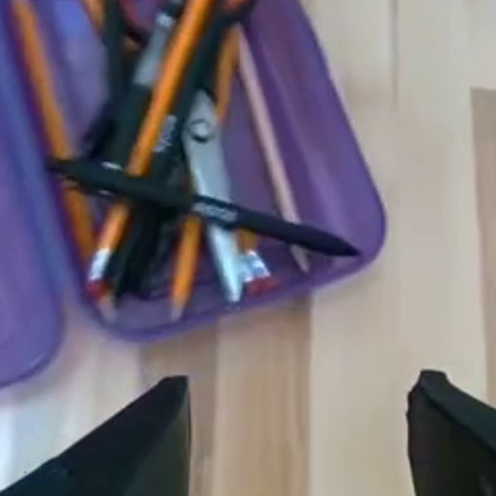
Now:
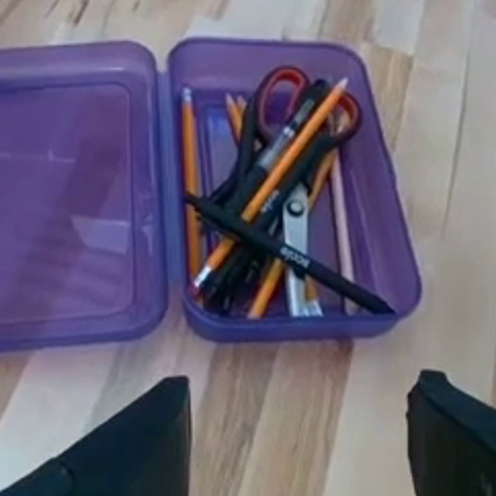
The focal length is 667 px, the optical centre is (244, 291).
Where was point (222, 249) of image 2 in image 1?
[117, 219]
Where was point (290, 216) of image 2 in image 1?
[196, 145]
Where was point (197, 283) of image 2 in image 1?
[96, 275]
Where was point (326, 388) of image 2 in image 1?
[289, 358]
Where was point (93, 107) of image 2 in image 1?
out of view
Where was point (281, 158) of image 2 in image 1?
[167, 65]
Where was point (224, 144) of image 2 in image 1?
[83, 45]
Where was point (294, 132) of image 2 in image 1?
[174, 19]
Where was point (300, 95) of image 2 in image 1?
out of view
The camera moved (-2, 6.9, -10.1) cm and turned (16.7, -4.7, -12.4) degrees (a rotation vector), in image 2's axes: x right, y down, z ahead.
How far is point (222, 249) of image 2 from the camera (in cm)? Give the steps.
Match in image 1: (117, 219)
Lens distortion: small
Without the rotation = (117, 219) rotated by (-16.7, 4.7, 12.4) degrees = (170, 394)
Disparity in y = 394 - 249 = 145 px
Pixels from centre = 394 - 291 = 103 px
Depth = (focal length * move down - pixels from centre * move ahead) / disparity = (667 * 6.9 - 103 * (-10.1)) / 145 = (4602.3 - (-1040.3)) / 145 = 5642.6 / 145 = 38.9 cm
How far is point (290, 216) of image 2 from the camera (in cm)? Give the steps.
Match in image 1: (196, 145)
Lens distortion: small
Without the rotation = (196, 145) rotated by (-16.7, 4.7, 12.4) degrees = (262, 340)
Disparity in y = 340 - 216 = 124 px
Pixels from centre = 340 - 291 = 49 px
Depth = (focal length * move down - pixels from centre * move ahead) / disparity = (667 * 6.9 - 49 * (-10.1)) / 124 = (4602.3 - (-494.9)) / 124 = 5097.2 / 124 = 41.1 cm
